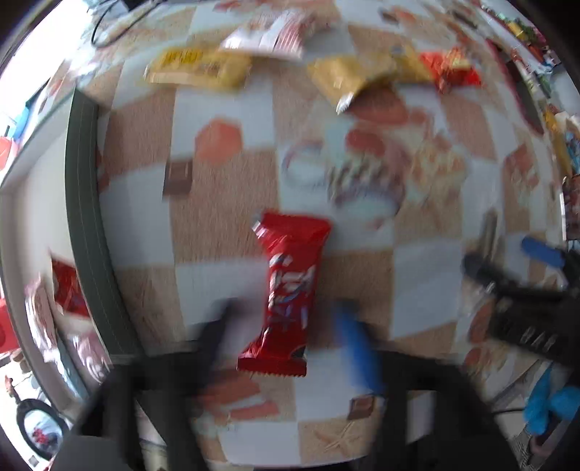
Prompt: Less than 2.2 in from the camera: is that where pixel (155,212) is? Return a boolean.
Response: false

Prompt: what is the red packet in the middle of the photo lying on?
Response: a patterned tabletop

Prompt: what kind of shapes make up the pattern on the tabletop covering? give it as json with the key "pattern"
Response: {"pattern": "squares and circles"}

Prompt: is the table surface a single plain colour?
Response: no, it's patterned

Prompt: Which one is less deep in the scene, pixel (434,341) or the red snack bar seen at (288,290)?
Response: the red snack bar seen at (288,290)

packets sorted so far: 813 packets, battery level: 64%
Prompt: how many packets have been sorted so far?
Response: 813 packets have been sorted so far.

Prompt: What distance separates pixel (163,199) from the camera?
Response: approximately 4.8 in

